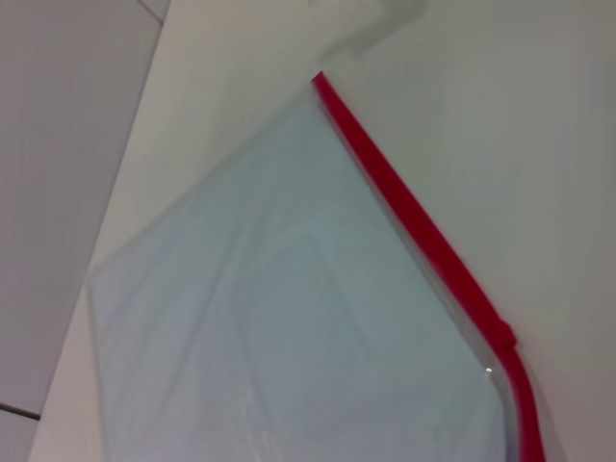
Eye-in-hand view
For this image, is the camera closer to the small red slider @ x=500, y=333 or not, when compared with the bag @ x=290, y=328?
Yes
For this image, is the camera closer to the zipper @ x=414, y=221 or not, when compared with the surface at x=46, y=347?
Yes
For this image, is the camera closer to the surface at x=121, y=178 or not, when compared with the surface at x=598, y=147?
No
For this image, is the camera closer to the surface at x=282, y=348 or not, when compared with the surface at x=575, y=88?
No
